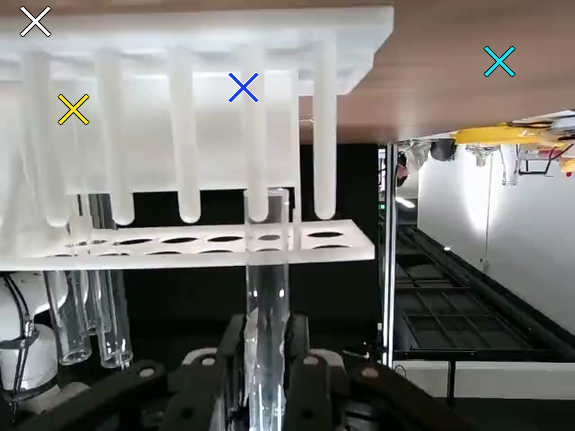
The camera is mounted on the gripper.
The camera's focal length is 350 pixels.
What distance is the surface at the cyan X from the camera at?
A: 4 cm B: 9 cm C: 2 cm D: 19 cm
D
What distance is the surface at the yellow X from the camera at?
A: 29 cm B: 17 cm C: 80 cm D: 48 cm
B
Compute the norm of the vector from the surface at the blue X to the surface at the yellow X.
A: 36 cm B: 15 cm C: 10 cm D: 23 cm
C
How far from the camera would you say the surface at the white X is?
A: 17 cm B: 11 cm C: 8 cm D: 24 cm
B
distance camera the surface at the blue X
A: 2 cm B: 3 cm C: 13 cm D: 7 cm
C
